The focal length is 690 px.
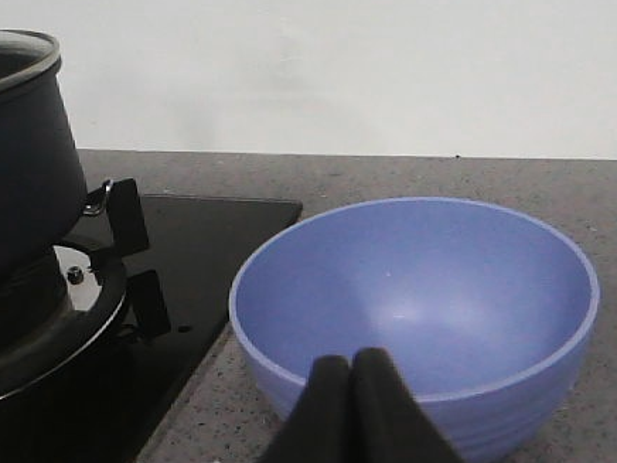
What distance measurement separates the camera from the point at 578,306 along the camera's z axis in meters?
0.276

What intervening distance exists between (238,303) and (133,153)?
404 mm

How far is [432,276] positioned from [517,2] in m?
0.269

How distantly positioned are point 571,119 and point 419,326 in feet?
0.915

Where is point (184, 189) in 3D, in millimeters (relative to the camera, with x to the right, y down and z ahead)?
(-100, -35, 569)

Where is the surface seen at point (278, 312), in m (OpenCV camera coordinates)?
(-0.014, 0.036, 0.313)

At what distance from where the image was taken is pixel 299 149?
2.015 feet

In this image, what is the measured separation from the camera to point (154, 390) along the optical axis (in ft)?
1.148

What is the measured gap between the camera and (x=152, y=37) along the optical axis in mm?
600

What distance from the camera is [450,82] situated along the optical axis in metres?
0.547

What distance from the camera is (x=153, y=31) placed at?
596 millimetres

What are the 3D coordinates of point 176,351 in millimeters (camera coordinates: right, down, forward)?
(-69, 63, 373)

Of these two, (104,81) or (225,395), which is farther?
(104,81)

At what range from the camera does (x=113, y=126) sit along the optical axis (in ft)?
2.152

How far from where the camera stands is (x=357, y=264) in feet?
1.124

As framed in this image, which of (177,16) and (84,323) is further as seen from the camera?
(177,16)

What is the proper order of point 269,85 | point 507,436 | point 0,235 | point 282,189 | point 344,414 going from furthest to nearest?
1. point 269,85
2. point 282,189
3. point 0,235
4. point 507,436
5. point 344,414

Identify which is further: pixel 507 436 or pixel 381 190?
pixel 381 190

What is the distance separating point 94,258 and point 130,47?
0.246 meters

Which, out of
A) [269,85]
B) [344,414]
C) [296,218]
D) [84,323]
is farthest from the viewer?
[269,85]

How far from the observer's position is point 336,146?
0.602 m

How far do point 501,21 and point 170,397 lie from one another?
1.188 ft

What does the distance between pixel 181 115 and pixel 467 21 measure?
10.42 inches
